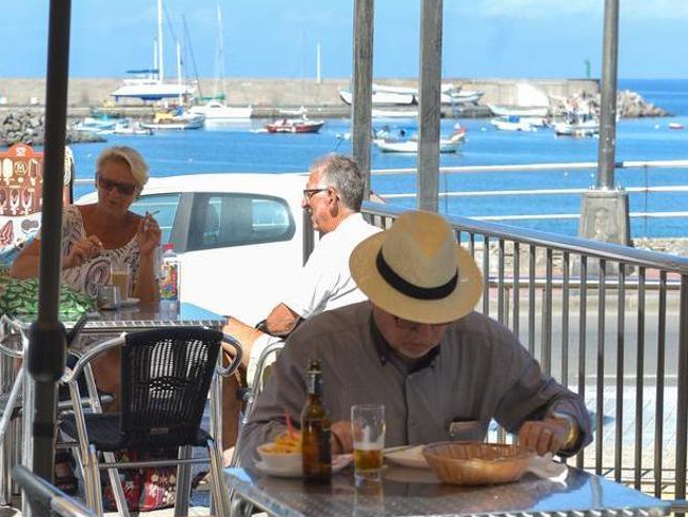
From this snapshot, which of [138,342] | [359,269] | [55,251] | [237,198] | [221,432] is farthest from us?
[237,198]

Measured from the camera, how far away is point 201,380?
19.6 feet

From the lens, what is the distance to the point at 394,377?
421cm

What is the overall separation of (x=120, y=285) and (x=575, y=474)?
3517mm

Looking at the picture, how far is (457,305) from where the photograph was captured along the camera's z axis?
409 centimetres

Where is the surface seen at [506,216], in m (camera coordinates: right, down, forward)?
(1.64, -0.42, 17.27)

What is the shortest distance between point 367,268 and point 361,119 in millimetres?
5024

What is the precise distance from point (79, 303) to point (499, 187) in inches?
2593

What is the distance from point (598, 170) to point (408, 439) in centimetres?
1415

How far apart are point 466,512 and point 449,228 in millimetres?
980

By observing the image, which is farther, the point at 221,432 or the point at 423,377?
the point at 221,432

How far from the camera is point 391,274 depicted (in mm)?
4126

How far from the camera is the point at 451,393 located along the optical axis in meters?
4.28

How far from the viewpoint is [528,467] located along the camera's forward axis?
3.80m

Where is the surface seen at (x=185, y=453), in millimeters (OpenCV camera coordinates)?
(-591, 727, 6308)

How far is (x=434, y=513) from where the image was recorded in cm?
345

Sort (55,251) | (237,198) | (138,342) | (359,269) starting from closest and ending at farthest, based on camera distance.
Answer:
(55,251) < (359,269) < (138,342) < (237,198)

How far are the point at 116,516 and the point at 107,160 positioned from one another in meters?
1.52

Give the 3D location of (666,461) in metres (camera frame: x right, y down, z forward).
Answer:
(1.90, 1.20, 10.10)

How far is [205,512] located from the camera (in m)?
7.06

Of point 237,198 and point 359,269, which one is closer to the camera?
point 359,269

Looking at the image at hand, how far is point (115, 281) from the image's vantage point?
705 centimetres

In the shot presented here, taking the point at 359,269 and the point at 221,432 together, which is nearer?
the point at 359,269
